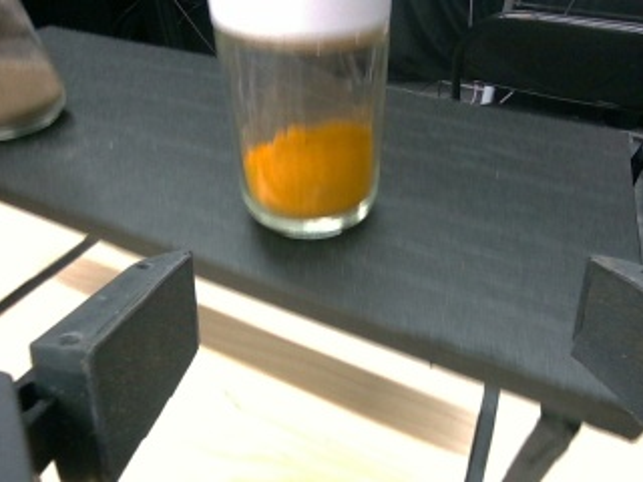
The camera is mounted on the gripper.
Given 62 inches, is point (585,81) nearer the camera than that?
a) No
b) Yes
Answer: b
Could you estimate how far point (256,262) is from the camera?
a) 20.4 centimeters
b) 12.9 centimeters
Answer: a
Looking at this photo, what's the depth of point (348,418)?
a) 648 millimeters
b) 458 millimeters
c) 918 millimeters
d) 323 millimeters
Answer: d
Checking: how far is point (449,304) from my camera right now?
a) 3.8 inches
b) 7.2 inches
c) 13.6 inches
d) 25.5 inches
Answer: b
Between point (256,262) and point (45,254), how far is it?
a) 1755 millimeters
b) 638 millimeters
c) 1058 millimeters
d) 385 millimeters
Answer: d
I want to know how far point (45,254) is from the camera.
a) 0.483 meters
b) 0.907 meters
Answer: a
